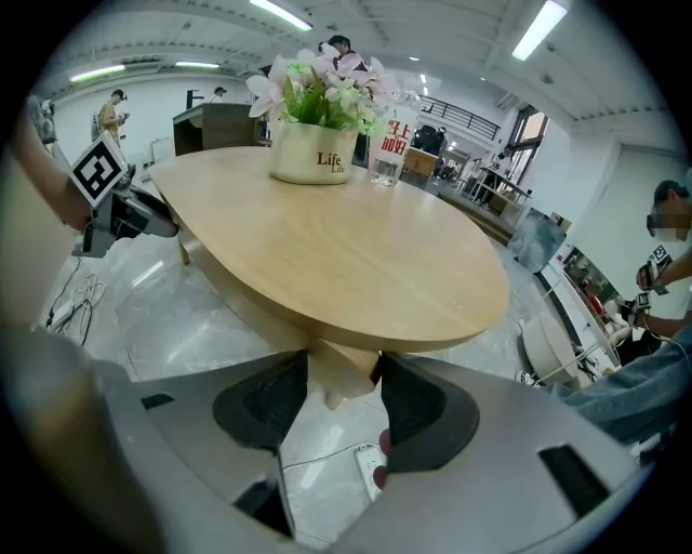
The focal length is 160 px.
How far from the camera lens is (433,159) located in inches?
85.83

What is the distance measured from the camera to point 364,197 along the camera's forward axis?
0.212 meters

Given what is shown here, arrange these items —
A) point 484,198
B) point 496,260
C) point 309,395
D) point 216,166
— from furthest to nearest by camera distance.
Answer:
point 484,198, point 309,395, point 216,166, point 496,260

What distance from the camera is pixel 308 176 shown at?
0.196 metres

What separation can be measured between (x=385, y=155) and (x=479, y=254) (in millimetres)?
249

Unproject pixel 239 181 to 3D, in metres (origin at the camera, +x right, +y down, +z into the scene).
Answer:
(-0.148, -0.131, 0.184)

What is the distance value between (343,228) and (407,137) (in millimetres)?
277

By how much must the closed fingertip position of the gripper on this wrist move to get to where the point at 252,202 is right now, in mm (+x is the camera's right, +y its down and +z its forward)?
(-84, -124, 32)

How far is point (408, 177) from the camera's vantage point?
2.631 meters

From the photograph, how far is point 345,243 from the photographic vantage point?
11.7 centimetres

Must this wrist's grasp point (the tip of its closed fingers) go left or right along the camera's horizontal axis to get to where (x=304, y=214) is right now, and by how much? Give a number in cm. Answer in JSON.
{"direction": "left", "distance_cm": 3.0}

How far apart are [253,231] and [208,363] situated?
1.660 feet

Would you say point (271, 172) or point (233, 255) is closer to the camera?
point (233, 255)

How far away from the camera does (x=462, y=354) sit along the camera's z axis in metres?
0.561

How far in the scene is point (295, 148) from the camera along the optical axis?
170 millimetres

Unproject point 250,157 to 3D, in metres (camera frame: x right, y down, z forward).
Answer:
(-0.259, -0.319, 0.347)

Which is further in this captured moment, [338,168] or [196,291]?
[196,291]

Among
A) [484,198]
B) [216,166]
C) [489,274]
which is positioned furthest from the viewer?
[484,198]

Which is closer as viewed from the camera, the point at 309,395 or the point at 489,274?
the point at 489,274

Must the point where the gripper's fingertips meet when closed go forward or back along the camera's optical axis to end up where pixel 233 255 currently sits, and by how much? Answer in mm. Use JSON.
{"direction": "back", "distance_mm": 20}

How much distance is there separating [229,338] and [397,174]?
0.636 m

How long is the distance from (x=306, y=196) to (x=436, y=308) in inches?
6.67

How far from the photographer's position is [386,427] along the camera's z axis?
347 mm

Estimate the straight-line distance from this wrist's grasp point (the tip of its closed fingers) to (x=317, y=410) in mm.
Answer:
397

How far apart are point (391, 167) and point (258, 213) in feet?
0.931

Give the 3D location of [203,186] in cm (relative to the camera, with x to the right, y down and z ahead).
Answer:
(-18.7, -11.7, 15.8)

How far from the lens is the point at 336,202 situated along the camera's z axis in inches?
6.83
